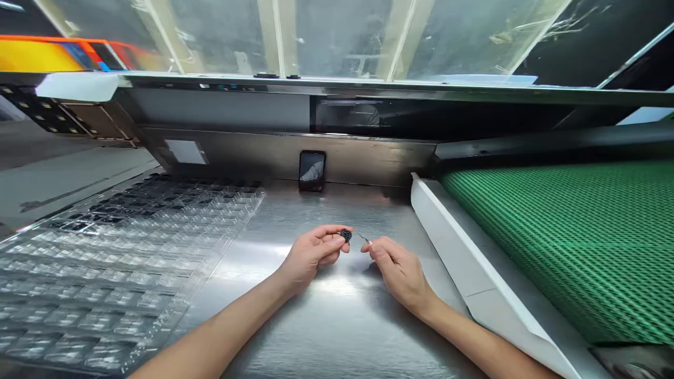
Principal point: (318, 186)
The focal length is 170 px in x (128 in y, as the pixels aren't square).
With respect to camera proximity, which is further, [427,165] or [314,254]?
[427,165]

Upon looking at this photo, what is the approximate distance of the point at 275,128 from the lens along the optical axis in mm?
472

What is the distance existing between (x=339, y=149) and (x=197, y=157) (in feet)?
1.532

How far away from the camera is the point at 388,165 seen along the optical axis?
0.509 meters

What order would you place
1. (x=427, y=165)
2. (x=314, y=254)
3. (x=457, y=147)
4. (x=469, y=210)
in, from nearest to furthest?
(x=314, y=254)
(x=469, y=210)
(x=457, y=147)
(x=427, y=165)

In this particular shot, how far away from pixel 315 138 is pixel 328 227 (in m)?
0.332

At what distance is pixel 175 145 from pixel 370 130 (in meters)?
0.936

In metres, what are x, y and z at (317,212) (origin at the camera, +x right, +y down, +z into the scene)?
(-0.004, 0.094, 0.457)

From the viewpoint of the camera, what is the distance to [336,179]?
22.70 inches

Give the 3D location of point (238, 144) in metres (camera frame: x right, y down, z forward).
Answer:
(-0.252, -0.174, 0.515)

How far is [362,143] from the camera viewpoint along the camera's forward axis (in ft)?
1.470

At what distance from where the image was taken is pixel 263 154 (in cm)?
52.8

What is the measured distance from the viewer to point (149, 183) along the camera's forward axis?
0.536 meters

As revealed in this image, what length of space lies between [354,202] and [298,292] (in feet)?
1.075

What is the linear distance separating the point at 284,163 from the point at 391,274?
454 millimetres

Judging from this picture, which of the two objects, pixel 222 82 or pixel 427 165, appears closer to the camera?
pixel 222 82

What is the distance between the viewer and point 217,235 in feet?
1.259

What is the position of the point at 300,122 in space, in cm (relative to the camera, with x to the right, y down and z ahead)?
(-5.3, -24.0, 46.4)

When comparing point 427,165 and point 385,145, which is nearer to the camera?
point 385,145

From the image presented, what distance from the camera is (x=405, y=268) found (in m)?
0.245

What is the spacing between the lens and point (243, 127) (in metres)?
0.469

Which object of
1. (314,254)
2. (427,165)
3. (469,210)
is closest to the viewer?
(314,254)

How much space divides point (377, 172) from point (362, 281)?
0.390 meters
